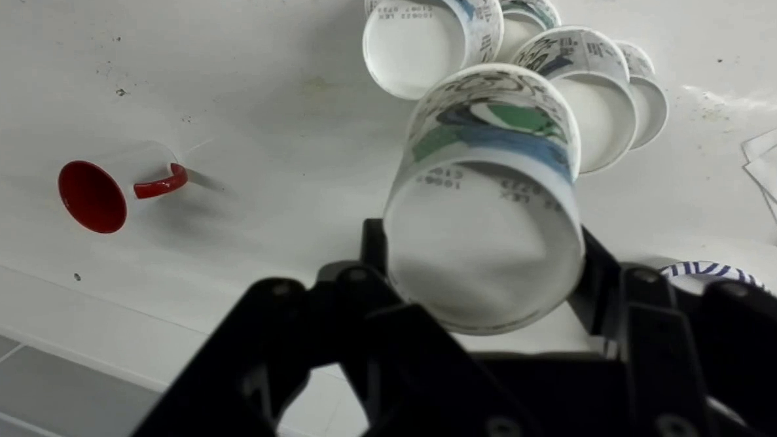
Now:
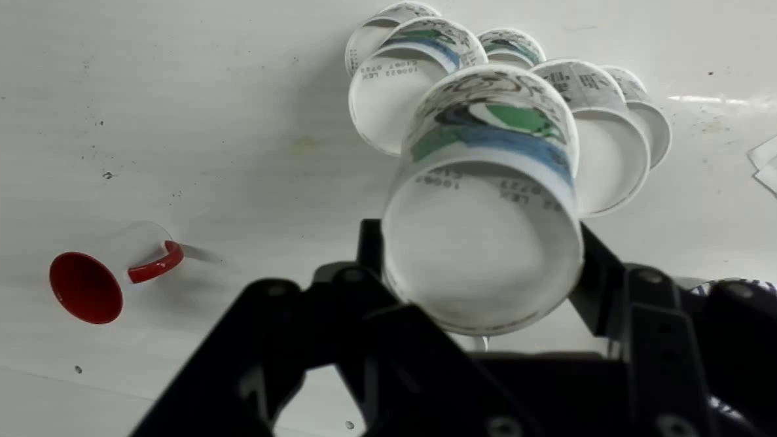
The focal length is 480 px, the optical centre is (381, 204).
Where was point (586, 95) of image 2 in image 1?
[588, 60]
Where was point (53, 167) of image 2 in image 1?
[68, 77]
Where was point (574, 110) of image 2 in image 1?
[574, 73]
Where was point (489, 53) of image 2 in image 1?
[505, 11]
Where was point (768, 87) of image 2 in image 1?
[772, 81]
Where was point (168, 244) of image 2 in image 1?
[174, 166]
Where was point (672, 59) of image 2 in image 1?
[685, 42]
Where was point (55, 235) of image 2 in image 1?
[66, 144]
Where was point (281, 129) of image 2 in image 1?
[294, 66]
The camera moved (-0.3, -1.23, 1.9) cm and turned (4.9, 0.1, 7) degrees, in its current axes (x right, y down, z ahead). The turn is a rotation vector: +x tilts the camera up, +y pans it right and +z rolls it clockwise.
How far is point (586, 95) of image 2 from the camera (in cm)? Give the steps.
Same point in image 1: (588, 60)
Lens distortion: small
Without the rotation = (588, 60) rotated by (-4.9, -0.1, -7) degrees = (566, 80)
Parallax in x = 566 - 586 = -20 px
Pixels from centre = 566 - 381 = 185 px
Depth = (focal length · move right - pixels from centre · move ahead) / parallax = (480 · (-0.3) - 185 · 1.9) / (-20) = (-144 - 351.5) / (-20) = -495.5 / (-20) = 24.8 cm
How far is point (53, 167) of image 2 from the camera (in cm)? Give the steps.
Same point in image 1: (68, 77)
Lens distortion: small
Without the rotation = (68, 77) rotated by (-4.9, -0.1, -7) degrees = (61, 158)
Parallax in y = 158 - 167 = -9 px, too small to triangulate
Depth by eye ≈ 59.4 cm
